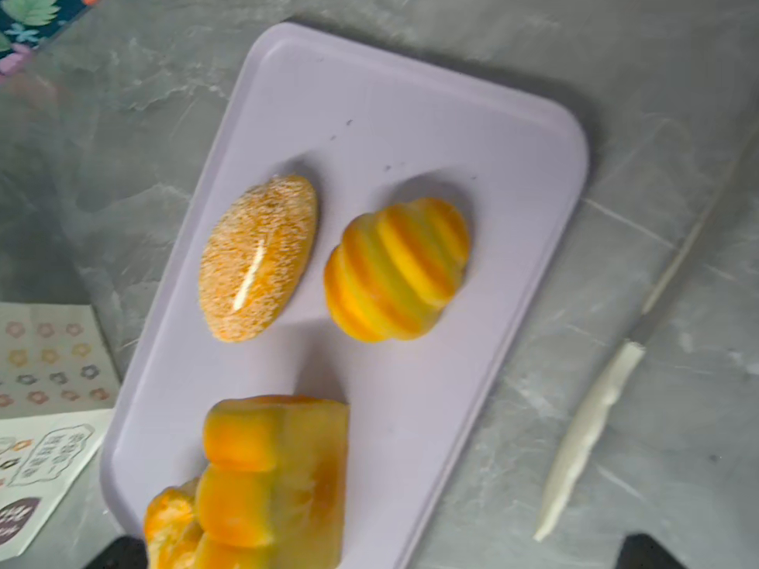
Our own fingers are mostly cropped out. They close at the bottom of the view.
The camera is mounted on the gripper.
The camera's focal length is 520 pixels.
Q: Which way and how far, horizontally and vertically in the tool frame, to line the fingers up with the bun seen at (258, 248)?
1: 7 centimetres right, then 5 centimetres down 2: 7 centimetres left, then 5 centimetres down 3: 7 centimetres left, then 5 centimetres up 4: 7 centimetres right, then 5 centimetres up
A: 2
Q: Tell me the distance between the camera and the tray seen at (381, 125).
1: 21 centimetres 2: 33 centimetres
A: 2
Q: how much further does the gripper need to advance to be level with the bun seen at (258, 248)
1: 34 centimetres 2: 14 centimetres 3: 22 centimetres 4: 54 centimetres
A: 3
